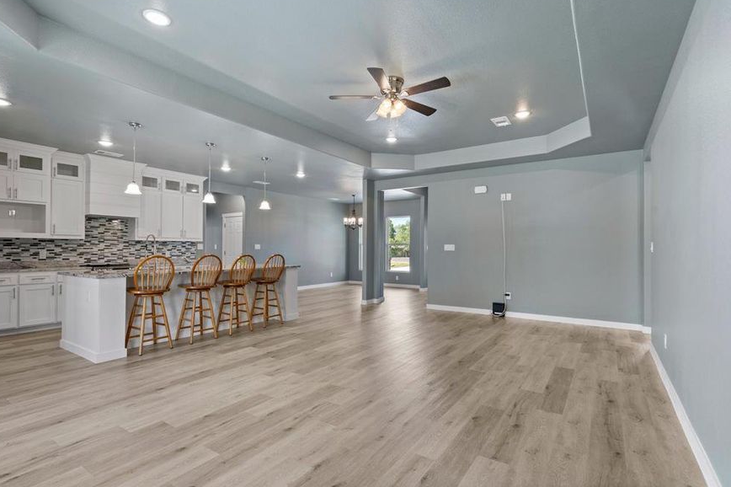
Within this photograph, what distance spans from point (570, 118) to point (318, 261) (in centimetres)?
786

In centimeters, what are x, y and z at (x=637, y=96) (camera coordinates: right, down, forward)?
(249, -134, 344)

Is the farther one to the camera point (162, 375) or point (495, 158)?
point (495, 158)

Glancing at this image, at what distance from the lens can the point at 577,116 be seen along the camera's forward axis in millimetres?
4750

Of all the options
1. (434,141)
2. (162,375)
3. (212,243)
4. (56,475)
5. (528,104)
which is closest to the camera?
(56,475)

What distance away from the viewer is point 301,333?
201 inches

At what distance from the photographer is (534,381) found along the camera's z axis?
3.31 metres

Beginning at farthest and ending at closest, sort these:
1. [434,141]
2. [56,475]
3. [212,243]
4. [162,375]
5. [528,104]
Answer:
[212,243], [434,141], [528,104], [162,375], [56,475]

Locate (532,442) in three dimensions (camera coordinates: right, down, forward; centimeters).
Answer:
(100, 119, 227)

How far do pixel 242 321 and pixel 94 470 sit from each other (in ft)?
11.8

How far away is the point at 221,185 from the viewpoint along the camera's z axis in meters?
8.56

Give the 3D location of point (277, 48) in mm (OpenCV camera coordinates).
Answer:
(-735, -1634, 3184)

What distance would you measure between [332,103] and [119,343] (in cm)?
343

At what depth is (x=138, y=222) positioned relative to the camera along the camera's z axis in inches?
262

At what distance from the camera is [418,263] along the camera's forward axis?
10895 millimetres

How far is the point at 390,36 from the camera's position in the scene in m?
2.98

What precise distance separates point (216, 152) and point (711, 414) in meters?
5.91

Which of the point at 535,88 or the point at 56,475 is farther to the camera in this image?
the point at 535,88

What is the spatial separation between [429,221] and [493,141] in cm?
196

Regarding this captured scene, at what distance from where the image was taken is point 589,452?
216 cm

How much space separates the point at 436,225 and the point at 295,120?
3.41 m

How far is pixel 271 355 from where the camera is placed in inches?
159

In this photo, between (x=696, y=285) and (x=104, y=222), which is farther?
(x=104, y=222)
